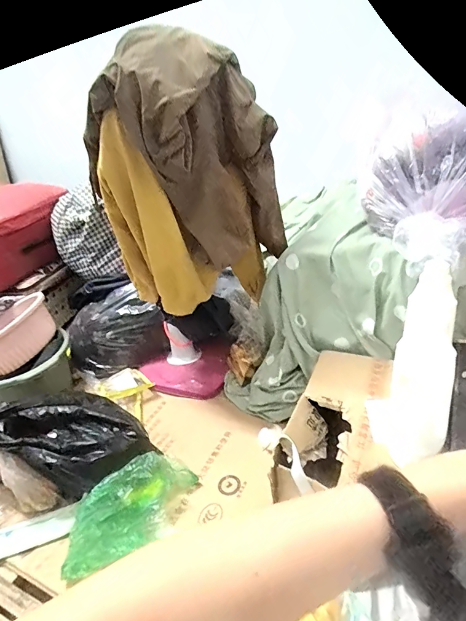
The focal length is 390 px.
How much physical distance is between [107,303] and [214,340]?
1.480 ft

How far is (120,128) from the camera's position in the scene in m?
0.915

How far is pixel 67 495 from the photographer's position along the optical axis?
104.7 centimetres

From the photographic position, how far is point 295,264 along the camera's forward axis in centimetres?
116.4

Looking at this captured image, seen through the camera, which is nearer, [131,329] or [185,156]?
[185,156]

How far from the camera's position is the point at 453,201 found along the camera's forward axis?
938 millimetres

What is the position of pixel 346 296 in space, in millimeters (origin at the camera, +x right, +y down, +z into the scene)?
(331, -40, 1129)

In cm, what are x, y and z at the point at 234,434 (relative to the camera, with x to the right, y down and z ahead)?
(0.5, 39.1, 122.3)

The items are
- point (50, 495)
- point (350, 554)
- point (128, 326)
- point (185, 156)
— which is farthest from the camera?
point (128, 326)

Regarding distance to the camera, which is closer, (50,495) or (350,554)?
(350,554)

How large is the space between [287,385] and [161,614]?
3.588ft

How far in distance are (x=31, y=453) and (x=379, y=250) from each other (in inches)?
41.35

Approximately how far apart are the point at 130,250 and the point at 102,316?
41.6 centimetres

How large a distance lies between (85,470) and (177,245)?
657 millimetres

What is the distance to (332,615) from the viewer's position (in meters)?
0.608

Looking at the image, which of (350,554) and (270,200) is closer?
(350,554)

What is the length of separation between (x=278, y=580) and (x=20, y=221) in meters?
1.907

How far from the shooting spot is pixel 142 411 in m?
1.412

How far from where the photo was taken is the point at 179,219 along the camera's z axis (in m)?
1.078

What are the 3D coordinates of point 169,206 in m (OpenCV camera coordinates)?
(-0.173, -0.285, 1.064)

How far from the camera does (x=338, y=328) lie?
1.159m

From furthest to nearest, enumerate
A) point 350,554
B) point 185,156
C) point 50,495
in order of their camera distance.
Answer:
point 50,495
point 185,156
point 350,554

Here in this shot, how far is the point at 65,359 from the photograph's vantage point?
1.509m
